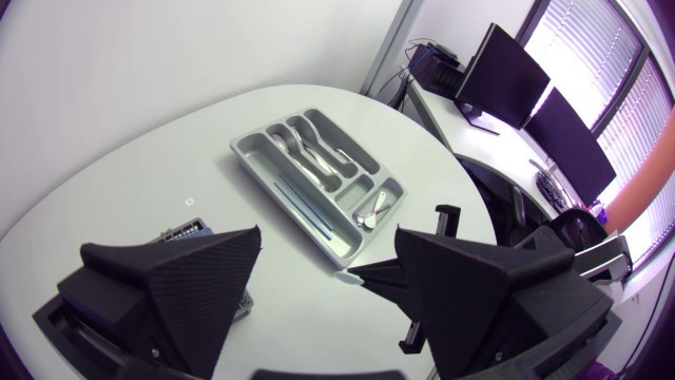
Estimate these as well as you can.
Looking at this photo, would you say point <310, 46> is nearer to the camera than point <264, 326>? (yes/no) No
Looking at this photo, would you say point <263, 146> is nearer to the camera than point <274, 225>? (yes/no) No
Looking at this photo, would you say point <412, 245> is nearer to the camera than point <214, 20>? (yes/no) Yes
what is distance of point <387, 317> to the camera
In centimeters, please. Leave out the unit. 40.1
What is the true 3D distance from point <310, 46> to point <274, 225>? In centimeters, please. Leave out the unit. 67.6
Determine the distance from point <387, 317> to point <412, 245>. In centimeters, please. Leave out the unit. 40.7
